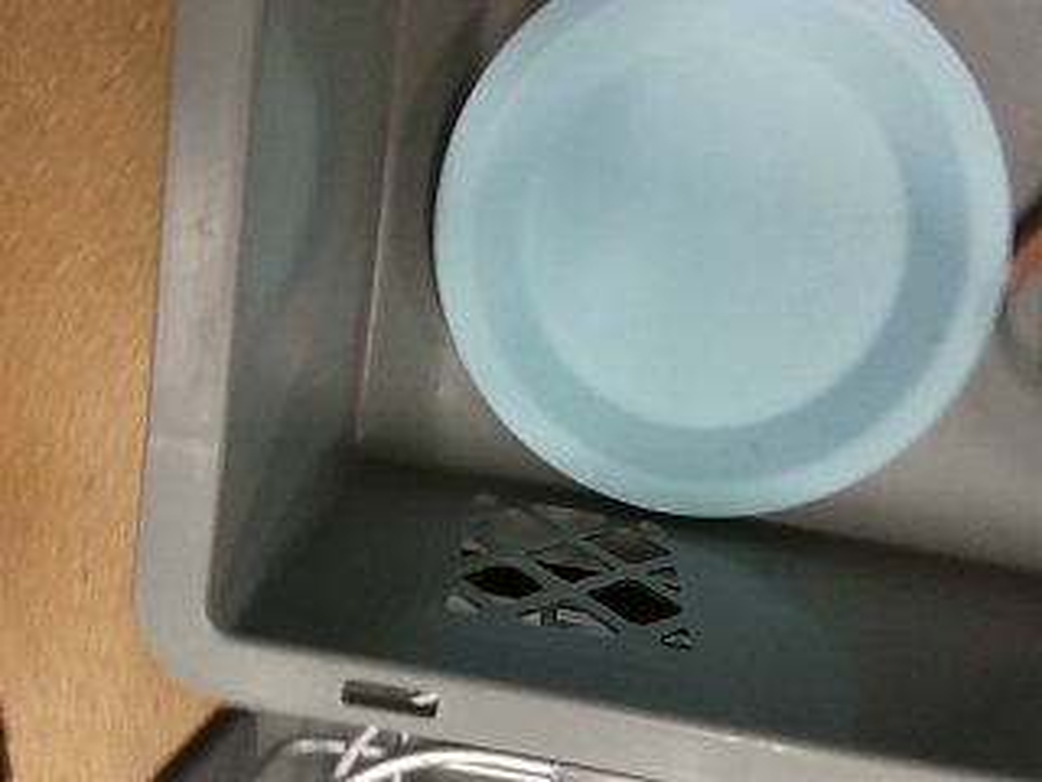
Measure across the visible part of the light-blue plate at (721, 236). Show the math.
Physical span ~ 16.5 cm
Opposite edges: (437, 257), (1004, 257)
Span in the image = 1004 - 437 = 567 px
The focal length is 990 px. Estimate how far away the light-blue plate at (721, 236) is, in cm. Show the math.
Depth = focal length * physical span / span in the image = 990 * 16.5 / 567 = 28.8 cm
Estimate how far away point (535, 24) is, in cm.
28.9
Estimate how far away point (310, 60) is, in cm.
21.6
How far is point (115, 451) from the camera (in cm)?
37.2
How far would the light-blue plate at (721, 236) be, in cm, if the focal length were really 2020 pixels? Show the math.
Depth = focal length * physical span / span in the image = 2020 * 16.5 / 567 = 58.8 cm
